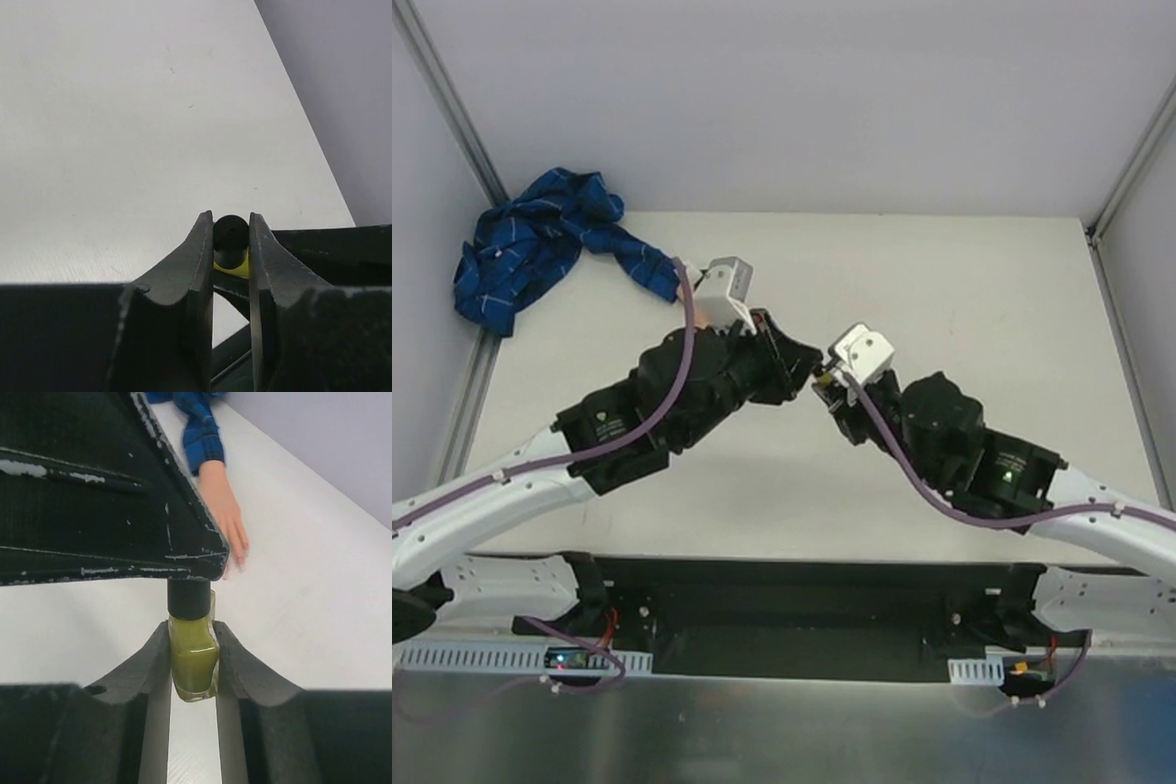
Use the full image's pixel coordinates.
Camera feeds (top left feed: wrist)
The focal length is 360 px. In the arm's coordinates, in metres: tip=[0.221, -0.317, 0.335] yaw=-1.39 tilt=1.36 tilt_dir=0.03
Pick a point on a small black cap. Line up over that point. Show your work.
Small black cap: at (231, 233)
Going straight down, the gripper lands at: (73, 296)
Error right in the picture ≈ -0.006 m (measured in the arm's xy plane; from this camera angle, the point appears right of the landing spot)
Error up in the picture ≈ -0.009 m (measured in the arm's xy plane; from this camera angle, the point appears above the landing spot)
Picture right, in the arm's axes = (cos(yaw), sin(yaw)) = (cos(-1.39), sin(-1.39)) = (0.180, -0.984)
Picture up, in the arm's axes = (-sin(yaw), cos(yaw)) = (0.984, 0.180)
Move = error right × picture right + error up × picture up = -0.006 × (0.180, -0.984) + (-0.009) × (0.984, 0.180) = (-0.010, 0.004) m
New position = tip + move = (0.221, -0.317) + (-0.010, 0.004) = (0.211, -0.313) m
Length of the move = √((-0.010)² + 0.004²) = 0.011 m
Lined up before the move (within 0.02 m)? 0.011 < 0.02, so yes
